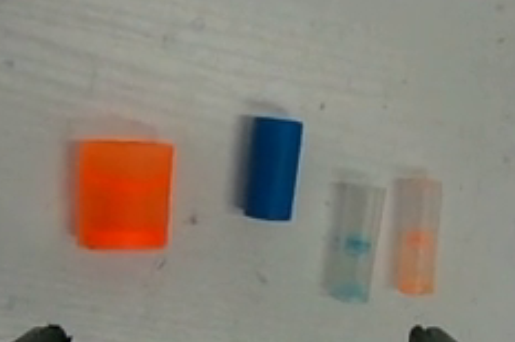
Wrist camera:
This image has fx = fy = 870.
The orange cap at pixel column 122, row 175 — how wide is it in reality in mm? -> About 26 mm.
